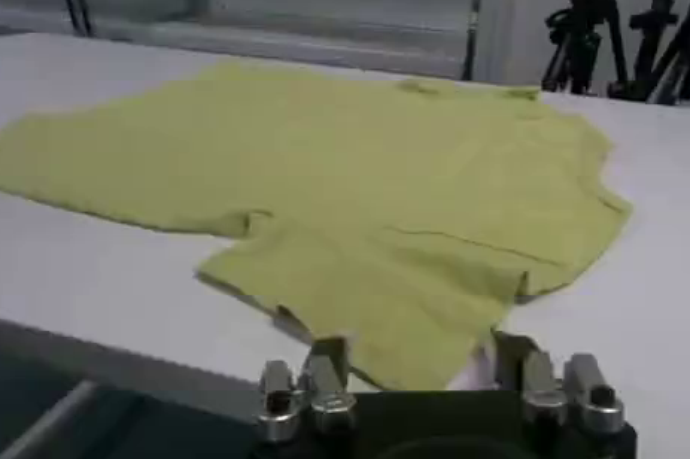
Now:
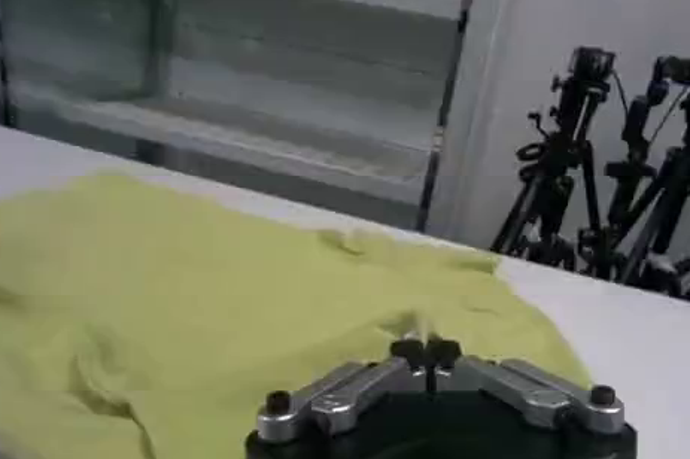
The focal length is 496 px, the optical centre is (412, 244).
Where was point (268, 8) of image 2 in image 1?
out of view
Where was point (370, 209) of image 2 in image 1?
hidden
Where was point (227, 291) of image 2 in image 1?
[354, 121]
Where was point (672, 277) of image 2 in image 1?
out of view
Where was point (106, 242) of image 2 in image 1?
[258, 102]
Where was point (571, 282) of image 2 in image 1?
[599, 103]
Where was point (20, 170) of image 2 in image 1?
[165, 69]
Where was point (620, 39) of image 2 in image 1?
out of view
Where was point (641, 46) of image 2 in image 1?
out of view
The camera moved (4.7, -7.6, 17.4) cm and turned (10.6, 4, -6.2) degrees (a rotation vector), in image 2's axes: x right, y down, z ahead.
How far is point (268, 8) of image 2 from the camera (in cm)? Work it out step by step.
In image 1: out of view, so can't triangulate
Estimated depth ≈ 133.9 cm
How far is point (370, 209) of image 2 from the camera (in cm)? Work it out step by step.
In image 1: hidden, so can't triangulate
Estimated depth ≈ 141.5 cm
